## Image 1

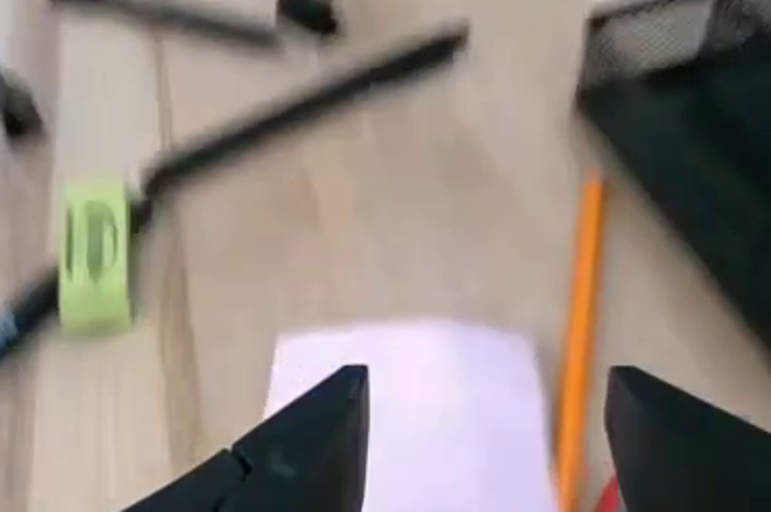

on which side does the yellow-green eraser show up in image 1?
left
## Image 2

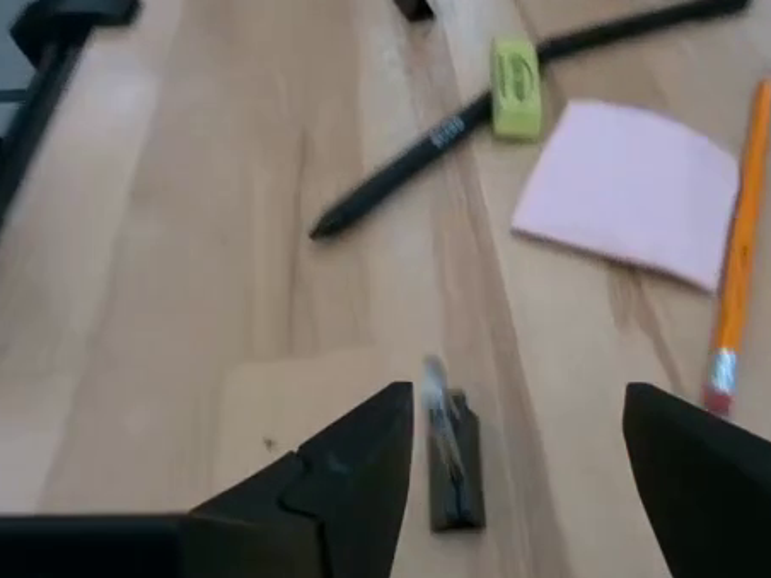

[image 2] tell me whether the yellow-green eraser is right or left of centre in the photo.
right
